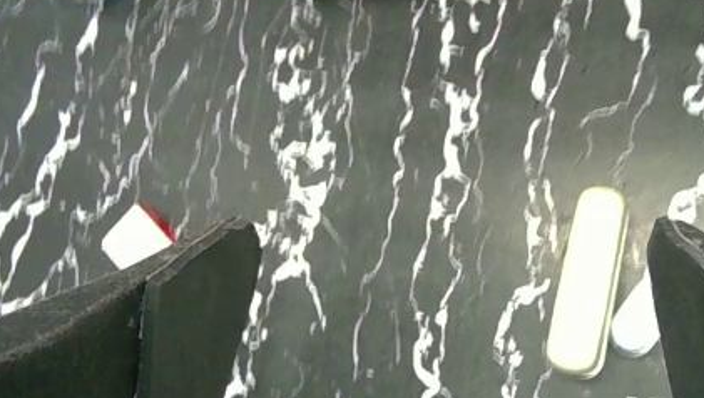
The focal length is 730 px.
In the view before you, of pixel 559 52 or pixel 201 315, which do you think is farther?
pixel 559 52

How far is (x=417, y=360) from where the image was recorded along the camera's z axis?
0.464 meters

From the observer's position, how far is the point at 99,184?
1.923 feet

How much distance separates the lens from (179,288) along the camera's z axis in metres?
0.120

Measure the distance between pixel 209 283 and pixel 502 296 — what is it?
342mm

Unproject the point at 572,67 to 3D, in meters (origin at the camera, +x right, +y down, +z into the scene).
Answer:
(0.145, -0.086, 0.457)

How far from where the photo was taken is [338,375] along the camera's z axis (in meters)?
0.484

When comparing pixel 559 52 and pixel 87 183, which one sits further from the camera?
pixel 87 183

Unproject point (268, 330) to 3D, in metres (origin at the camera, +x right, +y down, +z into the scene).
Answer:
(-0.052, 0.087, 0.509)

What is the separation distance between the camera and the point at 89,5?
627 mm

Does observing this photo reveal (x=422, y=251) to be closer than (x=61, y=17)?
Yes

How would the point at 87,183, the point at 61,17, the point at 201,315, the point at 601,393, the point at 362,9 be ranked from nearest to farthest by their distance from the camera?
the point at 201,315 < the point at 601,393 < the point at 362,9 < the point at 87,183 < the point at 61,17

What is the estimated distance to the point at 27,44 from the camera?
0.644 m

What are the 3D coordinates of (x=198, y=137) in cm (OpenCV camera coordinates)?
(-11.0, -4.6, 56.1)

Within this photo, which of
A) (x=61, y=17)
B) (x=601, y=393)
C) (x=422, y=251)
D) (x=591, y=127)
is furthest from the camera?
(x=61, y=17)

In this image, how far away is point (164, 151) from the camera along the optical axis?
56.9 centimetres

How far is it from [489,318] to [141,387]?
1.194 ft

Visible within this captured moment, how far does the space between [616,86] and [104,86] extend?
15.48 inches

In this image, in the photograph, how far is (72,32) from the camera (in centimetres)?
62.7

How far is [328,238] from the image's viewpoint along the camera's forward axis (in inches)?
19.86

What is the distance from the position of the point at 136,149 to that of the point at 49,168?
0.253 ft

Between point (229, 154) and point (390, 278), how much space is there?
155 millimetres

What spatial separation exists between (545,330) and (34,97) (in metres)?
0.446
